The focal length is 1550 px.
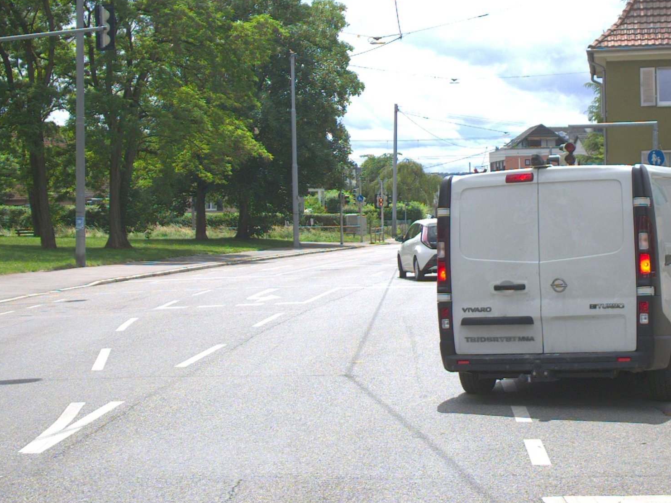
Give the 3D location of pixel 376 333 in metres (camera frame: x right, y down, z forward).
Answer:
(0.53, 1.07, 20.45)

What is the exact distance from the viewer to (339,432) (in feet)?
36.1

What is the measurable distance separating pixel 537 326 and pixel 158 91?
56695 millimetres

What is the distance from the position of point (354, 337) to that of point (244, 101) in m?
50.6

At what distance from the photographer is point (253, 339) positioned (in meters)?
19.5

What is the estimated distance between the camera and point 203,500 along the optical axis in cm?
850

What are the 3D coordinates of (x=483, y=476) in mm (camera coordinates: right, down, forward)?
(886, 1335, 9247)

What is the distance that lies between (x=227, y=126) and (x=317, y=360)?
4733 cm

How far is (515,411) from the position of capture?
12.3m

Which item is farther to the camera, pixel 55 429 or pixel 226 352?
pixel 226 352

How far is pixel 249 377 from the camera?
1504 cm

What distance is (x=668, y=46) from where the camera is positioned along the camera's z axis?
50618mm

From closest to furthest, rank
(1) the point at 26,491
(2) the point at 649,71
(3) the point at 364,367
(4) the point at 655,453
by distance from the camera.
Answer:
(1) the point at 26,491
(4) the point at 655,453
(3) the point at 364,367
(2) the point at 649,71

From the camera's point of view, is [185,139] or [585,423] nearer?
[585,423]

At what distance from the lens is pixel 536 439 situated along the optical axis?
10.7m

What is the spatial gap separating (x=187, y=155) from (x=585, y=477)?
59.0 metres

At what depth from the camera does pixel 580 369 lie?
39.4ft

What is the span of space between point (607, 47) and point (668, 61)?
2103 mm

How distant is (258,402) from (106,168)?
51632 mm

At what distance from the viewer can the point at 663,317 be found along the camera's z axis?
12.0 metres

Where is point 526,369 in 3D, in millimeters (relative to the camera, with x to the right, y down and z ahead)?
(1492, 910, 12069)

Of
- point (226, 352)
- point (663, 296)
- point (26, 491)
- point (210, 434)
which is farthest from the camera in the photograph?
point (226, 352)
